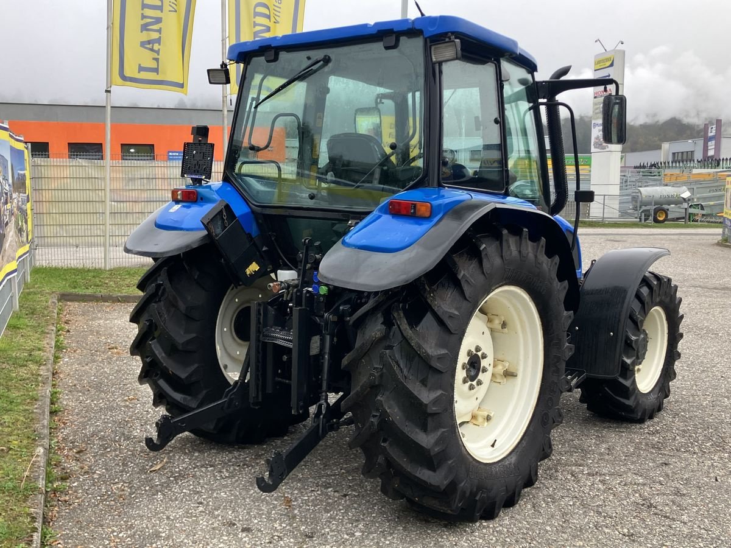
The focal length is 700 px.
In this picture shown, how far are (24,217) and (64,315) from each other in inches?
49.3

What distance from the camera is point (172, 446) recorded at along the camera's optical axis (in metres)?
4.16

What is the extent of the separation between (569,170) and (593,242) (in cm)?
359

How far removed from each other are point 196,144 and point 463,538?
102 inches

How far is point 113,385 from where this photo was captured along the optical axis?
5.43 m

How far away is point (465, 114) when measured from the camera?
11.6 ft

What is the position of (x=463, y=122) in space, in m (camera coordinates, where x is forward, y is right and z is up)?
(3.53, 0.50, 0.76)

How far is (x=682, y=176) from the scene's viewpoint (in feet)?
134

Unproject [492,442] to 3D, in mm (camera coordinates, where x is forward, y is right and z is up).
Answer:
(3475, 632, -838)

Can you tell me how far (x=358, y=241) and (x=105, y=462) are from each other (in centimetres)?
209

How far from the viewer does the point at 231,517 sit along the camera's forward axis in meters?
3.26

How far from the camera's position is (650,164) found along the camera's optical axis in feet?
205

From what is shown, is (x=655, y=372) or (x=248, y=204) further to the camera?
(x=655, y=372)

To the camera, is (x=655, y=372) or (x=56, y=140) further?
(x=56, y=140)

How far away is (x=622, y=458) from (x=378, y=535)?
172 centimetres

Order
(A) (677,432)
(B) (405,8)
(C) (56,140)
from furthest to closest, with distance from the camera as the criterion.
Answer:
1. (C) (56,140)
2. (B) (405,8)
3. (A) (677,432)

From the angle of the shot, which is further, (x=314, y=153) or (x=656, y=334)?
(x=656, y=334)

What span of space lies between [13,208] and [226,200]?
4354 mm

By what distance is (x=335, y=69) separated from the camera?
362 centimetres

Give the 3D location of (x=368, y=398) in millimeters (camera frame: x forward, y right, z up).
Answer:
(2969, 12, -530)

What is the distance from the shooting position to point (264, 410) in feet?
13.5

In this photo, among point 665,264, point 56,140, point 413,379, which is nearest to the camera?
point 413,379

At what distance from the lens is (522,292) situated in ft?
11.2
